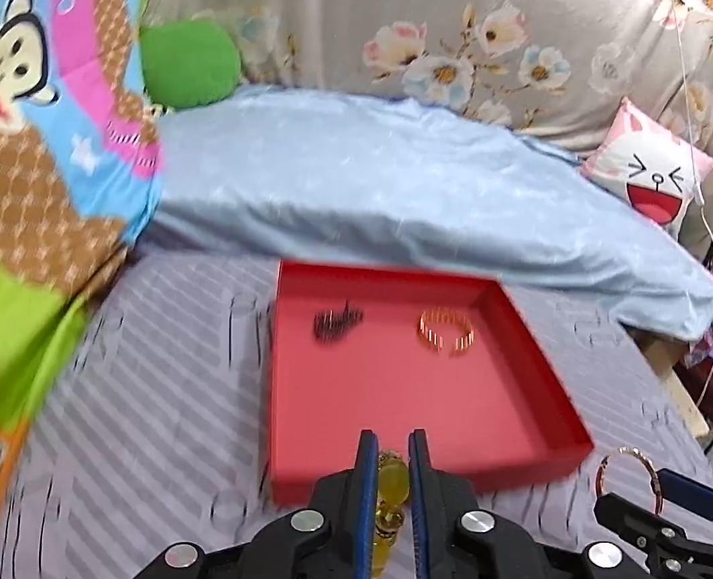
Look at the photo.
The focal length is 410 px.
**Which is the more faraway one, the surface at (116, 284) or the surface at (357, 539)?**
the surface at (116, 284)

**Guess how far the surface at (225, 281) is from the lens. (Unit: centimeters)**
roughly 44.3 cm

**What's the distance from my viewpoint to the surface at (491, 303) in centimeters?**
roughly 44.2 cm

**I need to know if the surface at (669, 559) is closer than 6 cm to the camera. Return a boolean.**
false

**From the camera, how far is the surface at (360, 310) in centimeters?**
roughly 42.0 cm

